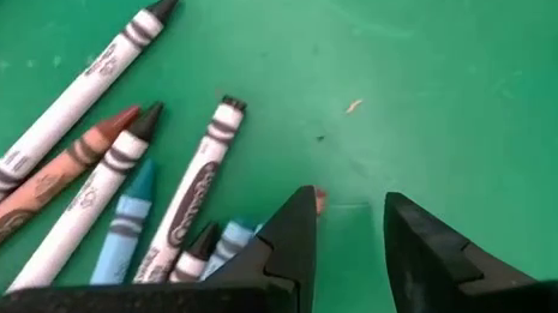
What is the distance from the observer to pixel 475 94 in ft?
0.432

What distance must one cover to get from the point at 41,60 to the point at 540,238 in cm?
18.0

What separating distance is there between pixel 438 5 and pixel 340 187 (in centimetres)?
7.7

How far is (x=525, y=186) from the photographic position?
12.6 cm

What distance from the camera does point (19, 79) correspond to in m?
0.138

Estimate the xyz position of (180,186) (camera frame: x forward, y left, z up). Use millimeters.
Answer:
(126, 30, -9)

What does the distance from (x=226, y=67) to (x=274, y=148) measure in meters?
0.033

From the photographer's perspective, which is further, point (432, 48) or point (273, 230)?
point (432, 48)

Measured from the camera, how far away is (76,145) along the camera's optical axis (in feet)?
0.419

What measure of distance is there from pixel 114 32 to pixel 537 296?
5.62 inches

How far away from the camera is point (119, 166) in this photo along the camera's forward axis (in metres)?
0.126

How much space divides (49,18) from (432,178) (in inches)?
5.66

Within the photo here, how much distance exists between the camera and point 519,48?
13.3 cm

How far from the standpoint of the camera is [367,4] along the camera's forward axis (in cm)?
13.8

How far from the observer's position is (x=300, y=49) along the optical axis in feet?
0.447

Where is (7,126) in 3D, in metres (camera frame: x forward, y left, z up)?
(0.136, 0.089, 0.010)

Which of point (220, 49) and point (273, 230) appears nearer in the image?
point (273, 230)

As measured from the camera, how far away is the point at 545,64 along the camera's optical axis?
0.132 meters

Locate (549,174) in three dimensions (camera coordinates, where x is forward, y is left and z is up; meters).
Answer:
(0.127, -0.093, -0.006)
